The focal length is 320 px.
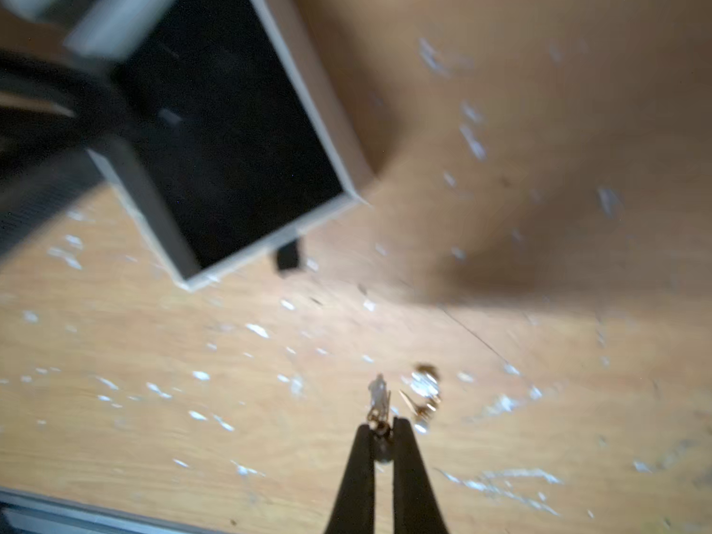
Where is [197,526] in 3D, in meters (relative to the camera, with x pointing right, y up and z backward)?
(-0.109, -0.168, -0.231)

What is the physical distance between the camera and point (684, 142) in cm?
9.0

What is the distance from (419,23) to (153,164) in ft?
0.320

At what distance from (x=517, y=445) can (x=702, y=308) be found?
86 mm

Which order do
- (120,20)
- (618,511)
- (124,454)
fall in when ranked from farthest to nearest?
(124,454)
(618,511)
(120,20)

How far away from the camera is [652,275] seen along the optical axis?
10.4 centimetres

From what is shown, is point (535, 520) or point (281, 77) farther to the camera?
point (535, 520)

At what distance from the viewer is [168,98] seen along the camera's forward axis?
10.0 centimetres

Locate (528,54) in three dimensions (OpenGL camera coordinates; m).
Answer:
(0.053, 0.060, -0.093)

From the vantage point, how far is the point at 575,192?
0.334ft

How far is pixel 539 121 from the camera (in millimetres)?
98

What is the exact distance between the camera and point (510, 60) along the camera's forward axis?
0.311 ft

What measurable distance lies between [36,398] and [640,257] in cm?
34.3

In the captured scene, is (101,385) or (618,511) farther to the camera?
(101,385)

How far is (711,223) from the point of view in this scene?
0.095 metres

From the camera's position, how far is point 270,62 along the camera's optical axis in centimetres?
9.2

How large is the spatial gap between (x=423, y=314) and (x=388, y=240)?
3.3 centimetres
